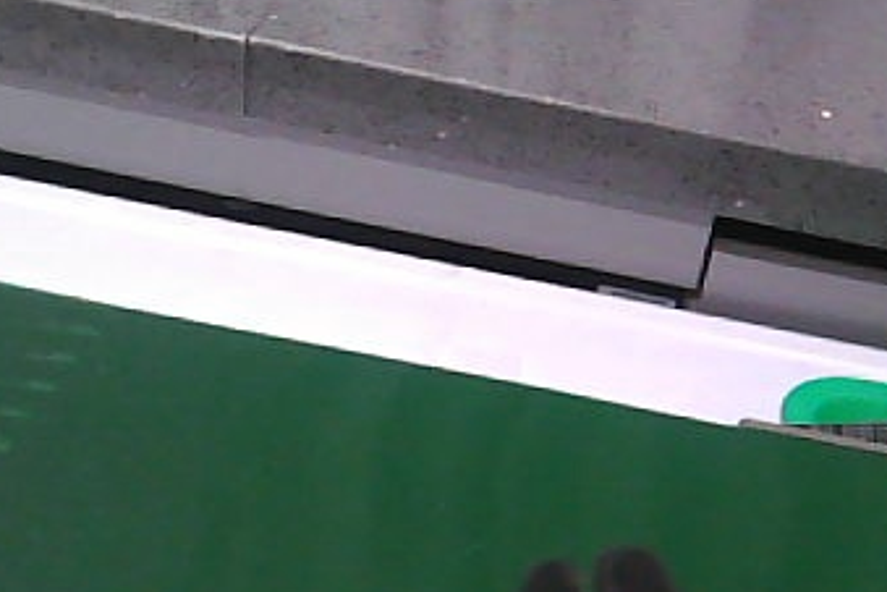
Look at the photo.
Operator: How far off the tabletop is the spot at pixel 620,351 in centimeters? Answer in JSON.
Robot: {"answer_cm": 0}
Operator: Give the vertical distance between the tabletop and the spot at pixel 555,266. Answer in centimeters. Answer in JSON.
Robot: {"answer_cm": 0}
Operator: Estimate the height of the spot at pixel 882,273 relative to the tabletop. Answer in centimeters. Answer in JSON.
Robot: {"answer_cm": 3}
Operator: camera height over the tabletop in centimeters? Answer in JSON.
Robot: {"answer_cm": 31}
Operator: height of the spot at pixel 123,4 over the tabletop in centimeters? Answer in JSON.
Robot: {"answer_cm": 9}
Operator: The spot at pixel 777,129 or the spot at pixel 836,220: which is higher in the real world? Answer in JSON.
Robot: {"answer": "spot at pixel 777,129"}
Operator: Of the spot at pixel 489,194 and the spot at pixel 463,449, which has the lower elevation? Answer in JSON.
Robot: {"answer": "spot at pixel 489,194"}
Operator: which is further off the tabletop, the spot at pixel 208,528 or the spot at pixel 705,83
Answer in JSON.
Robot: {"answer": "spot at pixel 705,83"}
